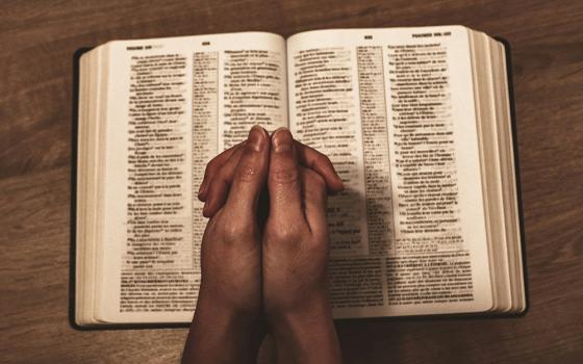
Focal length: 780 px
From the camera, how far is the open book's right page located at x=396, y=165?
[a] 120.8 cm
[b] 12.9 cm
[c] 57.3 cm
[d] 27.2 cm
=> [c]
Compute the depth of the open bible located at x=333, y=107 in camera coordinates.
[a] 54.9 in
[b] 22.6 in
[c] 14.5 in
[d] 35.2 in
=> [b]
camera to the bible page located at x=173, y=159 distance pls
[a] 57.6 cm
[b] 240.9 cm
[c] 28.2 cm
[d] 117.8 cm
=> [a]
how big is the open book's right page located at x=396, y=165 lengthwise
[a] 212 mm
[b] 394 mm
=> [a]
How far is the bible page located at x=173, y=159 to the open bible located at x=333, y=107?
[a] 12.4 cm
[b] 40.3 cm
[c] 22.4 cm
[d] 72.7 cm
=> [a]
